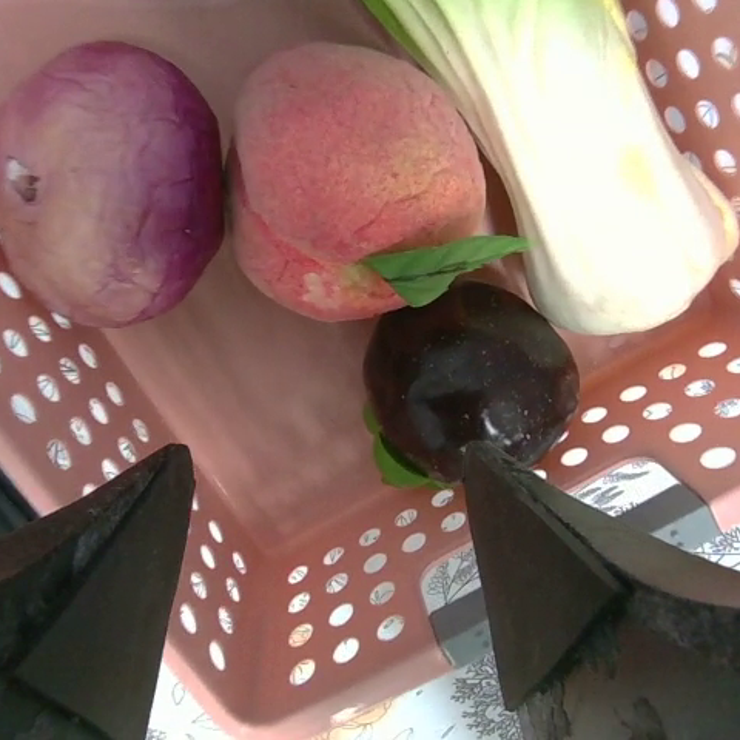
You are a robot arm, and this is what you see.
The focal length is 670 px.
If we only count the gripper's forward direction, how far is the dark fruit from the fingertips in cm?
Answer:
roughly 4.1 cm
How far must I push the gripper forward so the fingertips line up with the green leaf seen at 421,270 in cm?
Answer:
roughly 4.4 cm
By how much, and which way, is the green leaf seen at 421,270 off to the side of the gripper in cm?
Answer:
right 2.3 cm
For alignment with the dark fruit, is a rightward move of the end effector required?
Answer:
yes
